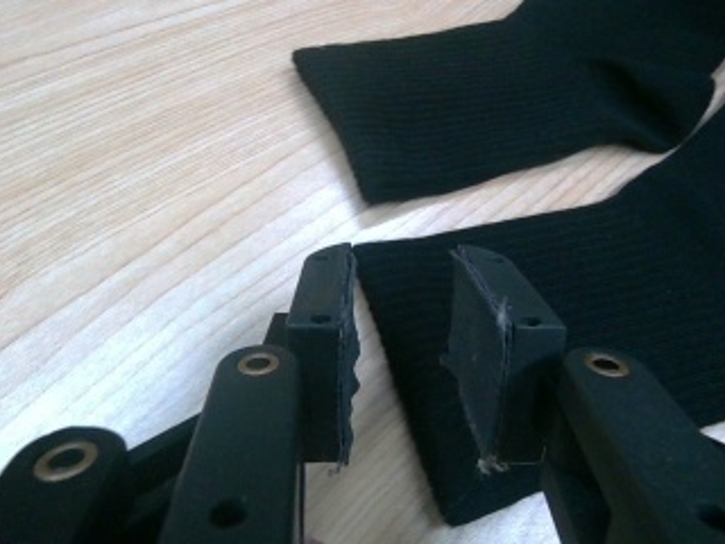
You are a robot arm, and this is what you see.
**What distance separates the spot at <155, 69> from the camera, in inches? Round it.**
7in.

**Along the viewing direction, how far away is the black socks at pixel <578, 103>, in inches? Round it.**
7in.

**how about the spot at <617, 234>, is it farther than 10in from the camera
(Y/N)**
N.

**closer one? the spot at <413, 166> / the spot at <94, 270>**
The spot at <94, 270>.

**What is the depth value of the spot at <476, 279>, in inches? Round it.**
3in.

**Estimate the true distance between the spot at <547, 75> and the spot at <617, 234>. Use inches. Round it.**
3in.

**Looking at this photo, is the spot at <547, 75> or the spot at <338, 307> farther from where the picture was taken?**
The spot at <547, 75>.

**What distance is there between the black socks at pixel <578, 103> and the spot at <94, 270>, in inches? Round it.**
7in.

